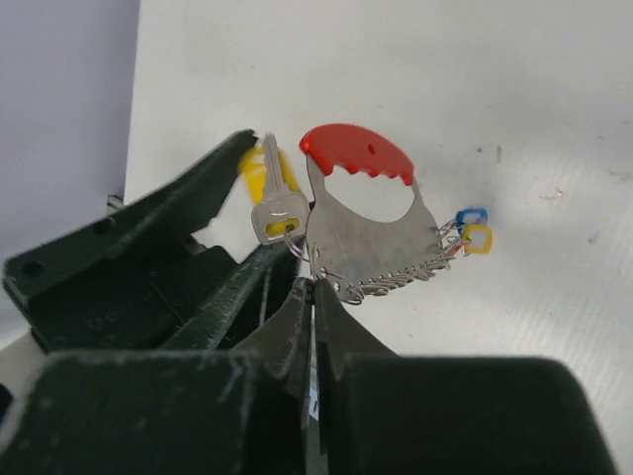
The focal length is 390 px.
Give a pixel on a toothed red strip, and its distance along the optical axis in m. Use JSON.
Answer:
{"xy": [356, 148], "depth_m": 0.214}

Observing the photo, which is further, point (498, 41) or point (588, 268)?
point (498, 41)

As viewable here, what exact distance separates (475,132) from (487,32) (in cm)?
8.2

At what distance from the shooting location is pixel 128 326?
0.18 metres

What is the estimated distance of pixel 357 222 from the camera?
0.634 feet

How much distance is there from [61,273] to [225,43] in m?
0.45

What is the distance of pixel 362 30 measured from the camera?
390 millimetres

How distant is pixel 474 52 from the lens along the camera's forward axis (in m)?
0.33

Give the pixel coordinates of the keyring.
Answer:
[368, 241]

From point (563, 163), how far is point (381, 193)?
0.16 meters

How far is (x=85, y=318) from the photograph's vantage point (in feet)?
0.56

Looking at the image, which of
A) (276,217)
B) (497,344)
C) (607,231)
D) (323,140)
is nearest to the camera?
(276,217)

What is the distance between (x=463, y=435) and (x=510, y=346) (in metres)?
0.35

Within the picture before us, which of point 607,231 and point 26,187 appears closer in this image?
point 607,231

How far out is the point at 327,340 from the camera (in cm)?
8.6

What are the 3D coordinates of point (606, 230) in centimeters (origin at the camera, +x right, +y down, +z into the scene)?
(21.7, -0.8, 28.6)

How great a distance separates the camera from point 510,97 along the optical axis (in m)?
0.32

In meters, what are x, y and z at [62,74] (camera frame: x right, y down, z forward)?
(-0.421, -0.273, 0.628)

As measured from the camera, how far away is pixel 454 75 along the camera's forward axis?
0.34m
